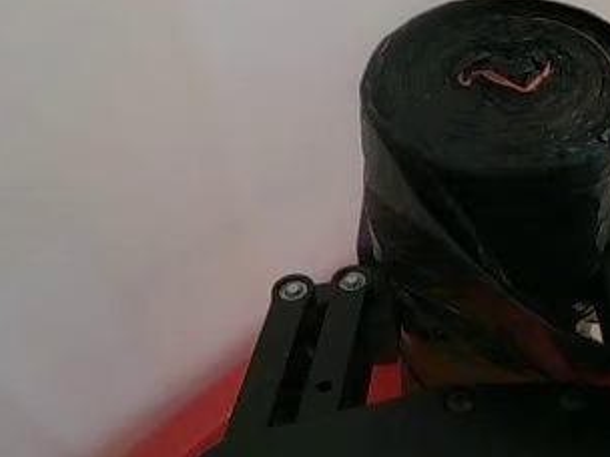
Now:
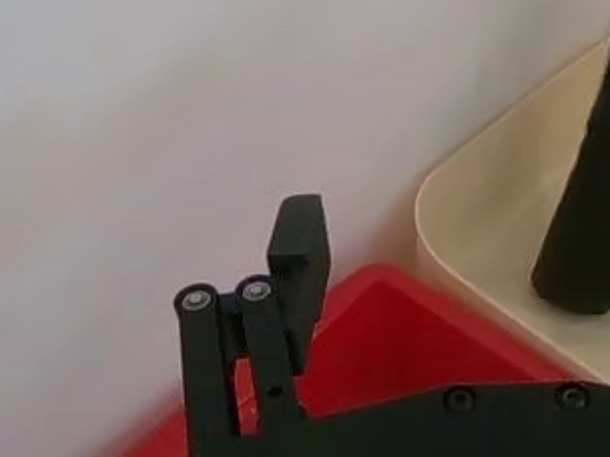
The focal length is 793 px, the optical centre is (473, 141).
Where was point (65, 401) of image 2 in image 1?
[113, 364]
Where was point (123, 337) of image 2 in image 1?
[168, 307]
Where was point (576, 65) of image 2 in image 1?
hidden
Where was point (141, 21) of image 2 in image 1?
[196, 6]
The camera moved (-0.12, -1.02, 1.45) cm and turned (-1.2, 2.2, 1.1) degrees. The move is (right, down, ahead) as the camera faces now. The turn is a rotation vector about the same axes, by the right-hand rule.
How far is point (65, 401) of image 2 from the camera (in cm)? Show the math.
Match in image 1: (113, 364)
Lens distortion: small
With the camera's turn undone = (113, 364) rotated by (1.2, -2.2, -1.1) degrees = (82, 357)
Shift in y = 357 - 401 = -44 px
Pixels from centre = 357 - 141 = 216 px
Depth = (focal length * move down - pixels from centre * move ahead) / shift = (793 * (-1.02) - 216 * 1.45) / (-44) = (-808.86 - 313.2) / (-44) = -1122.06 / (-44) = 25.5 cm
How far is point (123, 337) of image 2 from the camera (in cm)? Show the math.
Match in image 1: (168, 307)
Lens distortion: small
With the camera's turn undone = (168, 307) rotated by (1.2, -2.2, -1.1) degrees = (137, 298)
Shift in y = 298 - 337 = -39 px
Pixels from centre = 298 - 141 = 157 px
Depth = (focal length * move down - pixels from centre * move ahead) / shift = (793 * (-1.02) - 157 * 1.45) / (-39) = (-808.86 - 227.65) / (-39) = -1036.51 / (-39) = 26.6 cm
